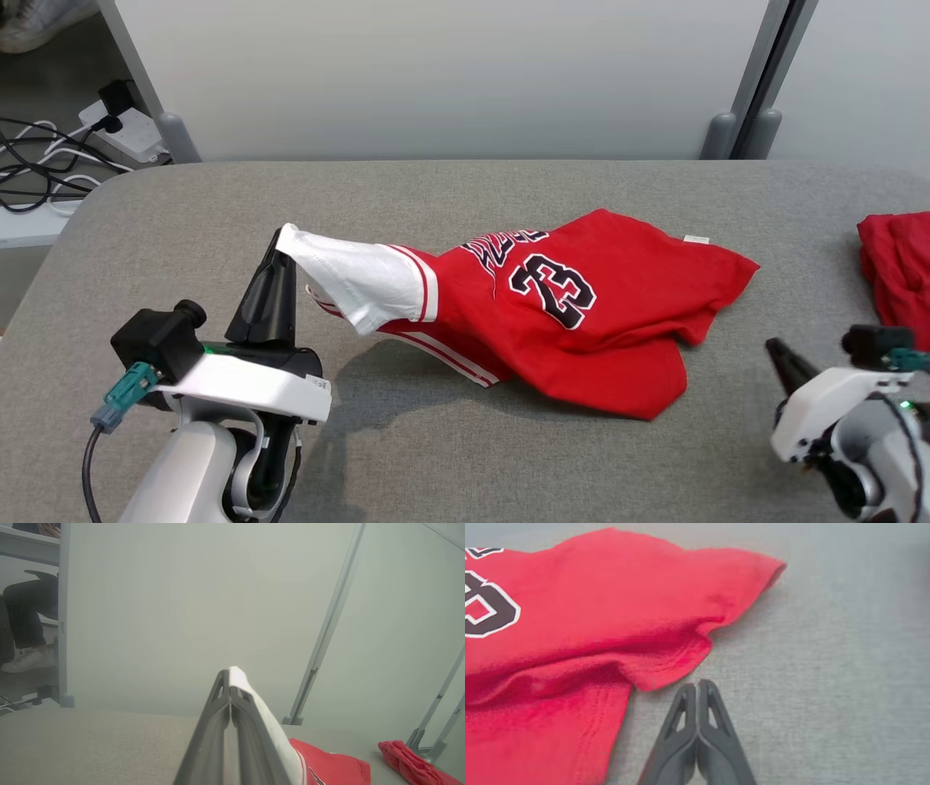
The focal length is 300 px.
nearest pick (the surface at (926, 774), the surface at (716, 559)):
surface at (926, 774)
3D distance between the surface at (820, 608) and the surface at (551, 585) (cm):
19.2
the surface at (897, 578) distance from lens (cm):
22.0
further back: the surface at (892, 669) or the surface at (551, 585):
surface at (551, 585)
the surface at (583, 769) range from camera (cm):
15.7
